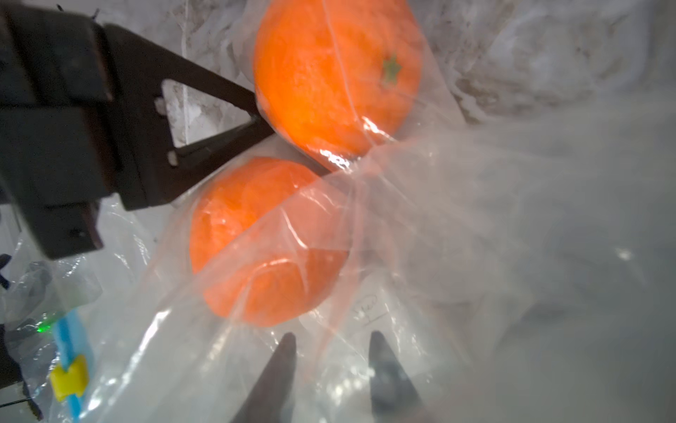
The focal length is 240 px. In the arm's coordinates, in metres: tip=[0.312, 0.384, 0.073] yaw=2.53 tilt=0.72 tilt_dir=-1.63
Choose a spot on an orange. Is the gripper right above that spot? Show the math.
Orange: pixel (339, 51)
Going straight down, the gripper lands at: (370, 312)
Error right in the picture ≈ 0.008 m, ignoring height (the point only appears left of the landing spot because of the viewpoint)
Error up in the picture ≈ 0.107 m
Picture right, in the arm's axes = (cos(yaw), sin(yaw)) = (cos(2.53), sin(2.53)) = (-0.819, 0.574)
Picture up, in the arm's axes = (-sin(yaw), cos(yaw)) = (-0.574, -0.819)
Move = error right × picture right + error up × picture up = 0.008 × (-0.819, 0.574) + 0.107 × (-0.574, -0.819) = (-0.068, -0.083) m
Target = tip + move = (0.312, 0.384) + (-0.068, -0.083) = (0.244, 0.301) m
Length of the move = √((-0.068)² + (-0.083)²) = 0.107 m
Lined up (within 0.02 m)? 0.107 ≥ 0.02, so no
